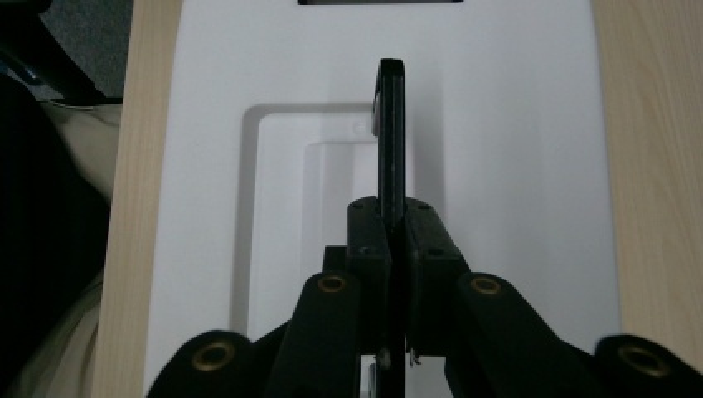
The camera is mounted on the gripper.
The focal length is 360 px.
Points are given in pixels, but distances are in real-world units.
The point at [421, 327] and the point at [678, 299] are 35.1 centimetres apart.
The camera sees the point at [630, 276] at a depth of 30.5 centimetres.
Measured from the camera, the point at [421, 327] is 7.6 centimetres away.
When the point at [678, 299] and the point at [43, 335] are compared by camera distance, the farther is the point at [43, 335].
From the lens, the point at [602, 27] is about 34.1 centimetres away.
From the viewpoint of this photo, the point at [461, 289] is 6.9 centimetres away.
